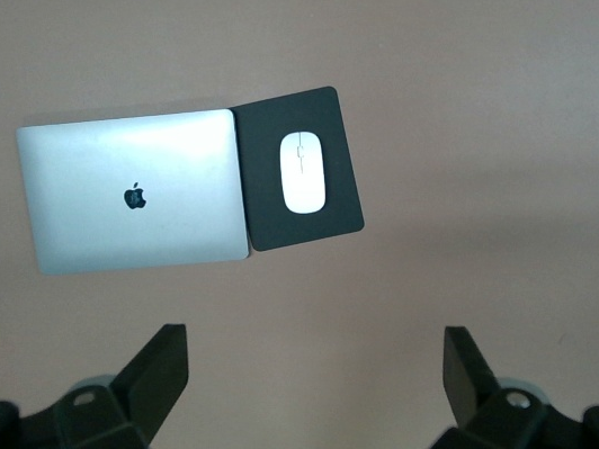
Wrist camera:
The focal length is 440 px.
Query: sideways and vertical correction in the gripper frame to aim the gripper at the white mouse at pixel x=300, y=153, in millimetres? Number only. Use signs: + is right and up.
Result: (-49, 65)
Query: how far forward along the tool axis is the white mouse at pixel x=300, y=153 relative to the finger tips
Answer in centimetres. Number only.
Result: 44.2
